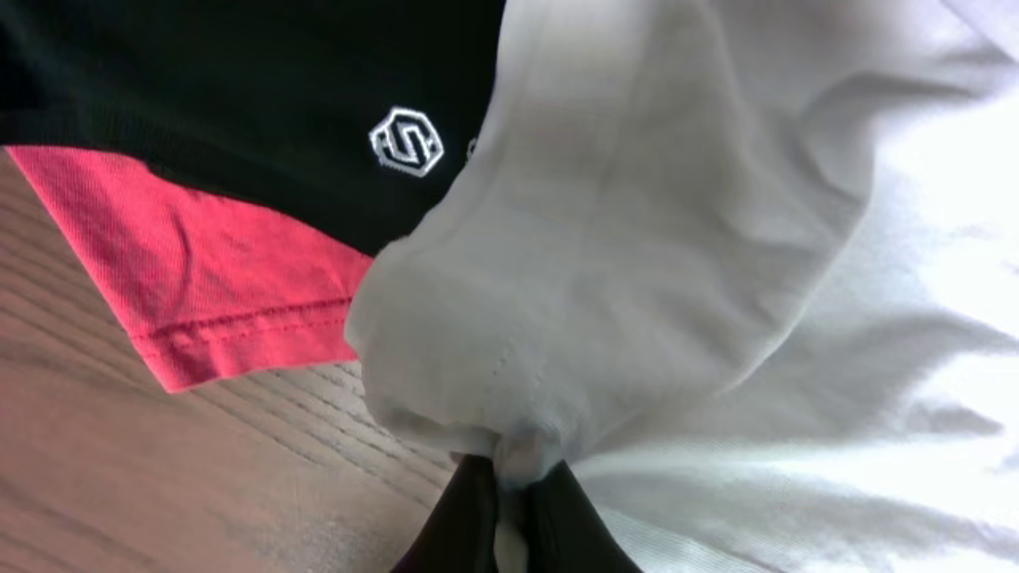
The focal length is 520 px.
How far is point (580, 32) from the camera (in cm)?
12.5
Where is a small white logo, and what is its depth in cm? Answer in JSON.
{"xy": [405, 140], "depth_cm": 12.5}
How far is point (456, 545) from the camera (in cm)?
6.1
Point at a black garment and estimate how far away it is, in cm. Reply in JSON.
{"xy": [239, 93], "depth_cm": 12.1}
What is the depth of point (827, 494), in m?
0.160
